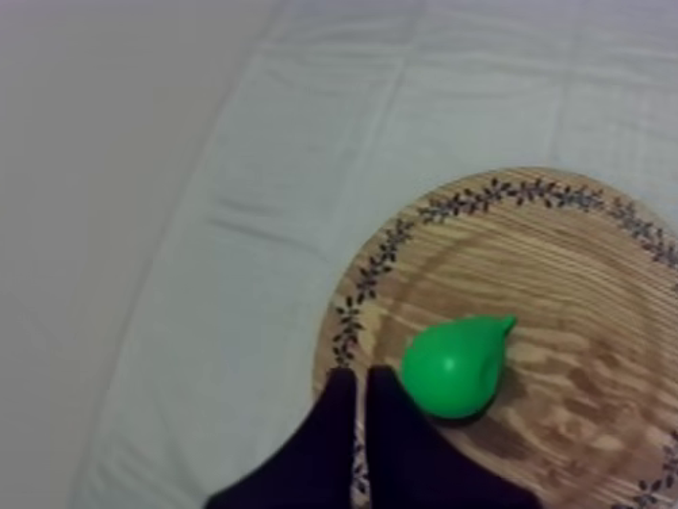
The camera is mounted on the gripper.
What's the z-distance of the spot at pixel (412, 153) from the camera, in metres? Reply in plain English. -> The spot at pixel (412, 153) lies at roughly 0.507 m from the camera.
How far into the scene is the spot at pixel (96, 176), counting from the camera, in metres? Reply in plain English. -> Looking through the camera, the spot at pixel (96, 176) is about 0.545 m away.
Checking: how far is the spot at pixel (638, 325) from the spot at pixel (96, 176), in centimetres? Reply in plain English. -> As the crow flies, the spot at pixel (638, 325) to the spot at pixel (96, 176) is 55.7 cm.
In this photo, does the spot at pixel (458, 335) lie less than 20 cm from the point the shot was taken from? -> no
